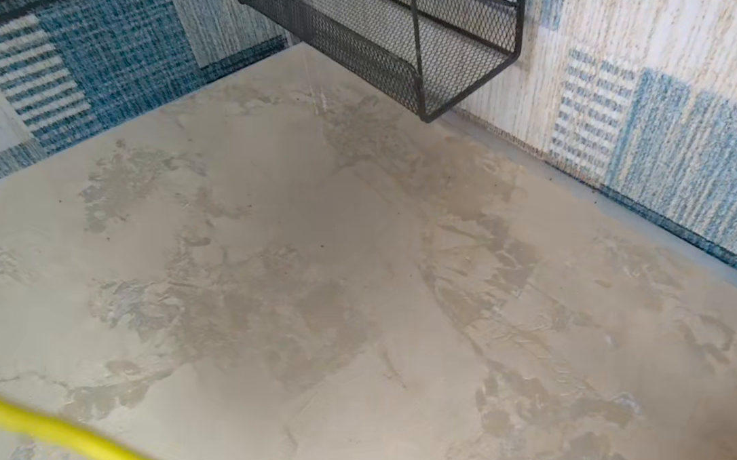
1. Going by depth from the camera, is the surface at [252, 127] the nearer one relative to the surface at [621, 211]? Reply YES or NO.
NO
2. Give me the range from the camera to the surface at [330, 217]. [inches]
17.4
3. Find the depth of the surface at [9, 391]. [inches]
14.3
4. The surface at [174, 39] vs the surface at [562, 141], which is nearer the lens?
surface at [562, 141]
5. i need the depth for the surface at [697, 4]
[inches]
12.3
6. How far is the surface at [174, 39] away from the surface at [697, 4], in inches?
23.6
